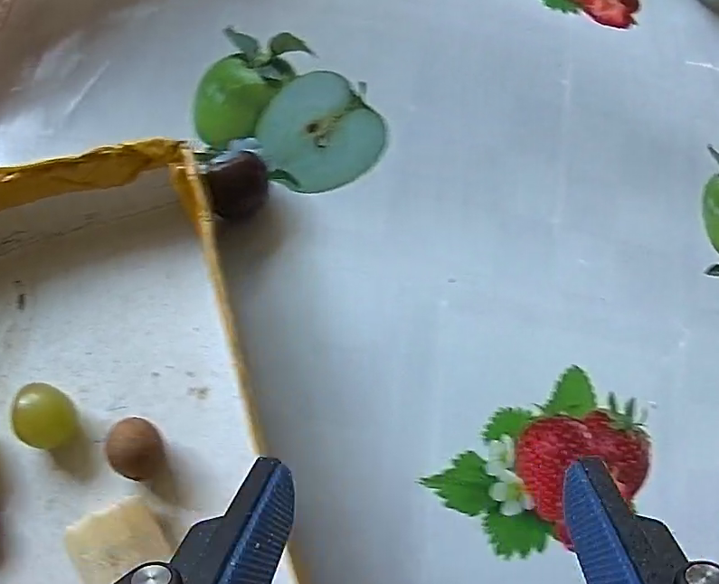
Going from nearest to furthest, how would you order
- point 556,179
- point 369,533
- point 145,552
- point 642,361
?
point 145,552 < point 369,533 < point 642,361 < point 556,179

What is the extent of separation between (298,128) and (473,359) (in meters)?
0.126

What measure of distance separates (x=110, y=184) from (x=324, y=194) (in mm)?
90

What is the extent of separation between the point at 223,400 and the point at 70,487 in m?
0.070

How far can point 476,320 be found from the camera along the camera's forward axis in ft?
0.721

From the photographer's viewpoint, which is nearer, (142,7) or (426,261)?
(426,261)

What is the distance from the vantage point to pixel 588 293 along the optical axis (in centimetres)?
22.7

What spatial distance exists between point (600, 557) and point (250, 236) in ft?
0.601

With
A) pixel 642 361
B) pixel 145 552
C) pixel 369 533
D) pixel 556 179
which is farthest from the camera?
pixel 556 179

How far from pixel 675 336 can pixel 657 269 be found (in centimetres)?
3.3

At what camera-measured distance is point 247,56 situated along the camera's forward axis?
0.247 meters

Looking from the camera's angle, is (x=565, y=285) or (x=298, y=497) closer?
(x=298, y=497)

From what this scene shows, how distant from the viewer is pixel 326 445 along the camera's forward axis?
0.646 ft

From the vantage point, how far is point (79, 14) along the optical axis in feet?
0.819

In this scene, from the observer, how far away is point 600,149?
246mm

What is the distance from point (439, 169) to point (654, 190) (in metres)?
0.109

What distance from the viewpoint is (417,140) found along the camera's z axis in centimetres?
24.2

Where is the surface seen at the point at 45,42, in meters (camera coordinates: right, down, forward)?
(-0.173, -0.135, 0.246)

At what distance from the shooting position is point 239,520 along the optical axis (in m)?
0.086

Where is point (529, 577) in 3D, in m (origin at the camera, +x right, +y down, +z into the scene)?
(0.061, 0.106, 0.180)

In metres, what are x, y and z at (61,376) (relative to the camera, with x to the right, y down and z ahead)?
(-0.118, 0.031, 0.195)

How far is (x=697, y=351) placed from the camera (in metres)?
0.222

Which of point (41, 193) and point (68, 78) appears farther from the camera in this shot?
point (68, 78)
